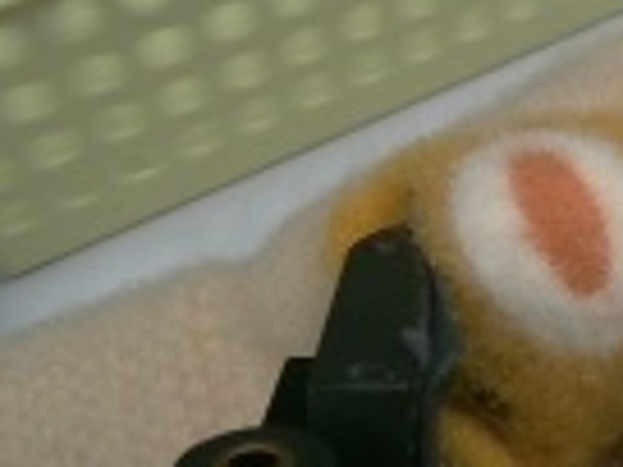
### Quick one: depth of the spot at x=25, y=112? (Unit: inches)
8.5 in

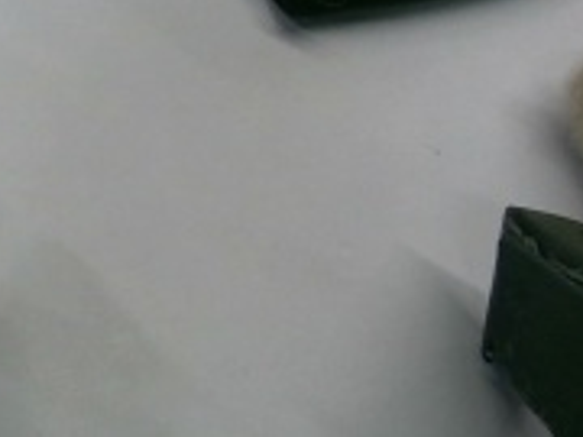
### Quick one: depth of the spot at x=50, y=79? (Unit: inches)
4.8 in

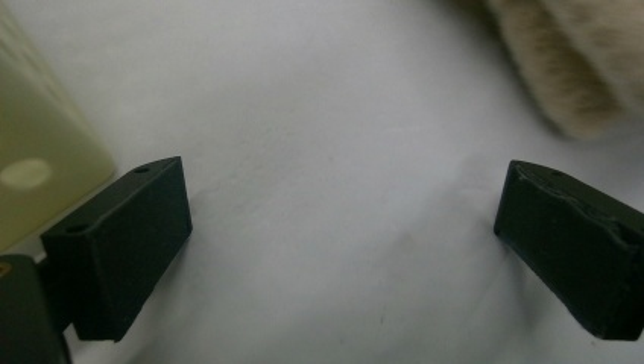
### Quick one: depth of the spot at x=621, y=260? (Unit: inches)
2.2 in

